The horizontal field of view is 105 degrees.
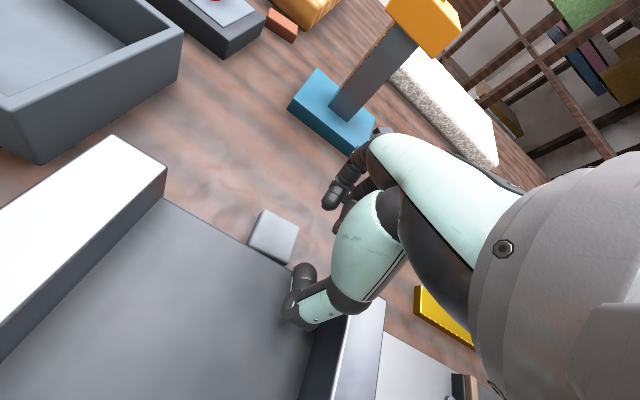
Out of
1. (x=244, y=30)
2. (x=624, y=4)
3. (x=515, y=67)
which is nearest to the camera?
(x=244, y=30)

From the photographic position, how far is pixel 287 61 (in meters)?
0.373

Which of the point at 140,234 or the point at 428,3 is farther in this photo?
the point at 428,3

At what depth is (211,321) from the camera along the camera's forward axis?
0.128 meters

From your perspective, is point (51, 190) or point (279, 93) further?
point (279, 93)

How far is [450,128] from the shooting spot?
55.8 centimetres

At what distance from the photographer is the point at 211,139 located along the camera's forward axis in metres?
0.244

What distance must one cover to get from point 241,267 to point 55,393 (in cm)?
8.2

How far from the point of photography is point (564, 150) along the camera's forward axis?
2.052 m

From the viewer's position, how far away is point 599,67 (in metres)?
1.639

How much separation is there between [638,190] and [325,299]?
0.102 meters

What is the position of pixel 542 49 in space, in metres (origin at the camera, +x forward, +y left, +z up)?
(2.991, -2.688, 1.818)

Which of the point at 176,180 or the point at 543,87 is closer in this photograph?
the point at 176,180

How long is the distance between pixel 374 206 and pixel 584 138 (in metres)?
2.855

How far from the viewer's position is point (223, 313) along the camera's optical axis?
133 mm

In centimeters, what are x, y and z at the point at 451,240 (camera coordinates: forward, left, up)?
(6.1, -3.3, -1.0)

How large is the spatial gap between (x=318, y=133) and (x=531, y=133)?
2995mm

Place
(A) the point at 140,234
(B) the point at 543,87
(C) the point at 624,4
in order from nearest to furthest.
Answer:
(A) the point at 140,234 < (C) the point at 624,4 < (B) the point at 543,87

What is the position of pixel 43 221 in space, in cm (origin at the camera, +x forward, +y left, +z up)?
(8.8, 9.8, -0.8)

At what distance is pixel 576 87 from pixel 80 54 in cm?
345.1

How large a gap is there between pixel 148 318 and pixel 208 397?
1.81 inches

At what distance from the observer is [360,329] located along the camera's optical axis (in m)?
0.139

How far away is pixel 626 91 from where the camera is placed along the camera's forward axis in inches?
64.77
